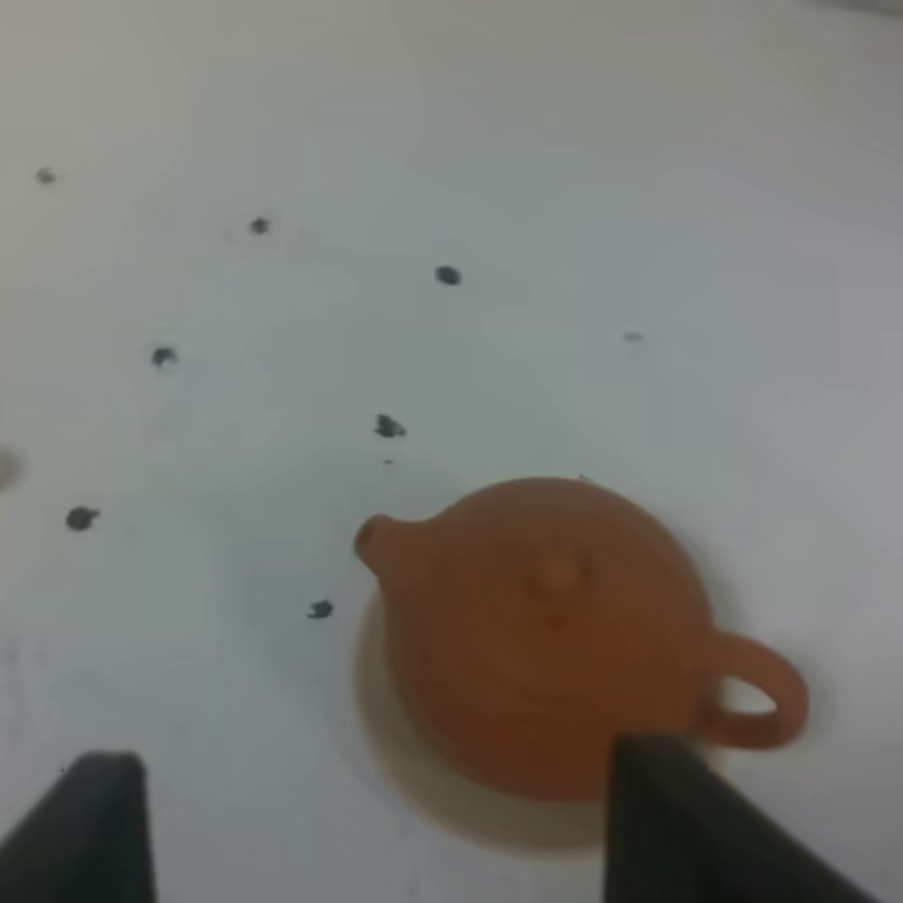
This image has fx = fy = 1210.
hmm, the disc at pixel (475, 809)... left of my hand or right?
Hmm, right.

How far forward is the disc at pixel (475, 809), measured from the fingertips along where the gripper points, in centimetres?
Roughly 18.2 centimetres ahead of the tips.

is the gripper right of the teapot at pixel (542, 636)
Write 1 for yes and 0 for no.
0

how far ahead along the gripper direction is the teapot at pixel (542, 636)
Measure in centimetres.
Around 16.1 centimetres forward.

